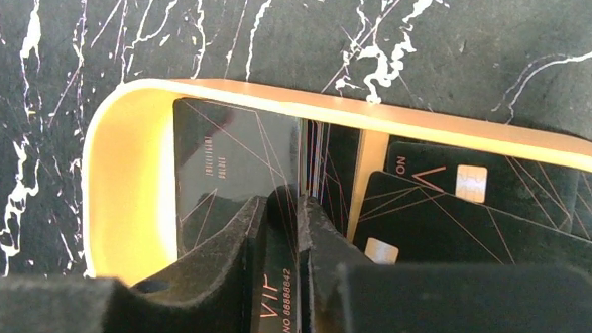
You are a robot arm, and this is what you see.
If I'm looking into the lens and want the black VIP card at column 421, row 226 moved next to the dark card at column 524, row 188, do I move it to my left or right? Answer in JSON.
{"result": "left"}

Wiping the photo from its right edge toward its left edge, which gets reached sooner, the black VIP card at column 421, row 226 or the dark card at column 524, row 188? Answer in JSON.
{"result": "the dark card"}

